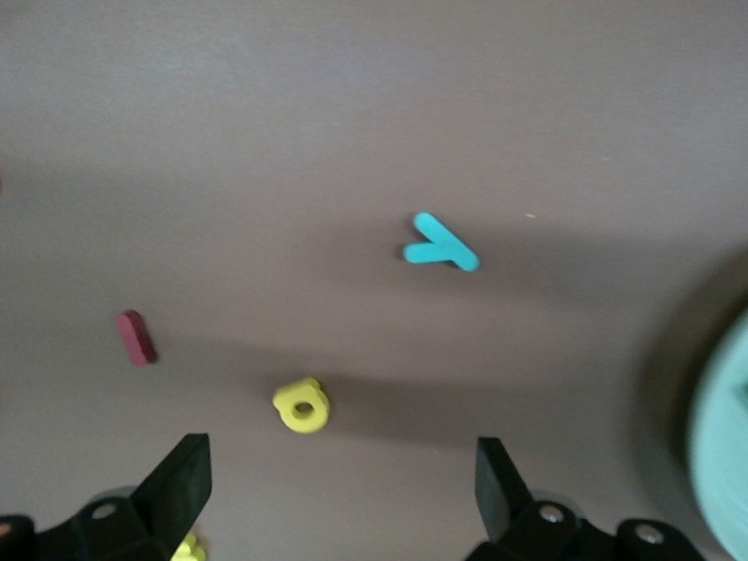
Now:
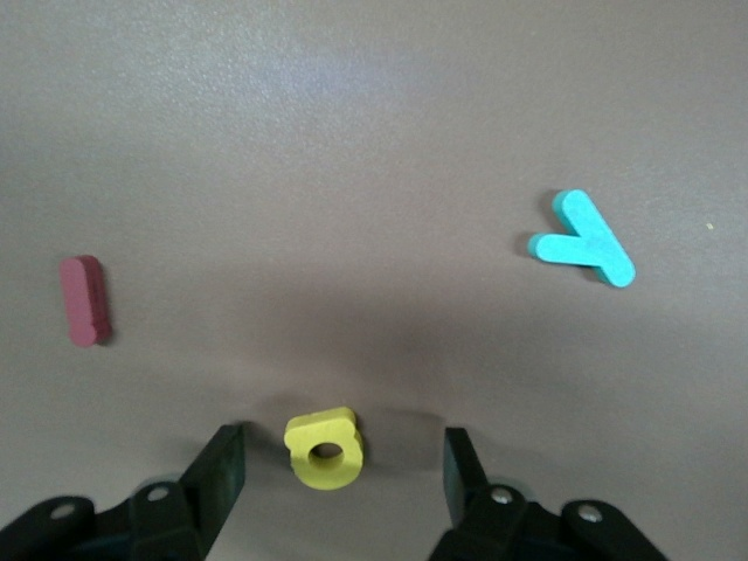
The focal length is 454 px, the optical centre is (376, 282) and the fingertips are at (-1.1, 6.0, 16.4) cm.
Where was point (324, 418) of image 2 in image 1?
[297, 387]
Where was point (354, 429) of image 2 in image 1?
[318, 391]
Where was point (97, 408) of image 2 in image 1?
[157, 403]
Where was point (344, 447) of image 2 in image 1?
[313, 404]
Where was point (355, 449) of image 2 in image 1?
[321, 404]
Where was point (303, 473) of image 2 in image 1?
[291, 424]
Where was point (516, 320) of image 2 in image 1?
[405, 304]
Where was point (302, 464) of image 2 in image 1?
[289, 418]
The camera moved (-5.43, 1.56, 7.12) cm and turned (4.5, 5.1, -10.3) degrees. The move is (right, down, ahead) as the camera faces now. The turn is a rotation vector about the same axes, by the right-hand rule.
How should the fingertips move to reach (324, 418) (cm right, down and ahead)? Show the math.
Same point in image 1: (297, 387)
Lens distortion: small
Corrected for the turn = (297, 387) rotated by (-4.5, -5.1, 10.3) degrees = (231, 408)
Parallax in x = 231 - 324 = -93 px
Pixels from centre = 231 - 376 = -145 px
Depth = (focal length × move right - pixels from centre × move ahead) / parallax = (454 × (-5.43) - (-145) × 7.12) / (-93) = (-2465.22 - (-1032.4)) / (-93) = -1432.82 / (-93) = 15.4 cm
Right of the camera = (x - centre x) × depth / focal length = (324 - 376) × 15.4 / 454 = -1.8 cm
Down from the camera = (y - centre y) × depth / focal length = (418 - 282) × 15.4 / 454 = 4.6 cm
From the fingertips = (right, down, depth) - fingertips = (-1.8, 4.6, 15.4) - (-1.1, 6.0, 16.4) = (-0.7, -1.4, -1.0) cm
Between the fingers? maybe
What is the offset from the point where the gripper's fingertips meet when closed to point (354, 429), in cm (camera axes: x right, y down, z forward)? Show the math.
Same point in image 1: (318, 391)
Lens distortion: small
Corrected for the turn = (318, 391) rotated by (-4.5, -5.1, 10.3) degrees = (252, 415)
Parallax in x = 252 - 354 = -102 px
Pixels from centre = 252 - 376 = -124 px
Depth = (focal length × move right - pixels from centre × move ahead) / parallax = (454 × (-5.43) - (-124) × 7.12) / (-102) = (-2465.22 - (-882.88)) / (-102) = -1582.34 / (-102) = 15.5 cm
Right of the camera = (x - centre x) × depth / focal length = (354 - 376) × 15.5 / 454 = -0.8 cm
Down from the camera = (y - centre y) × depth / focal length = (429 - 282) × 15.5 / 454 = 5.0 cm
From the fingertips = (right, down, depth) - fingertips = (-0.8, 5.0, 15.5) - (-1.1, 6.0, 16.4) = (0.3, -1.0, -0.9) cm
Between the fingers? yes
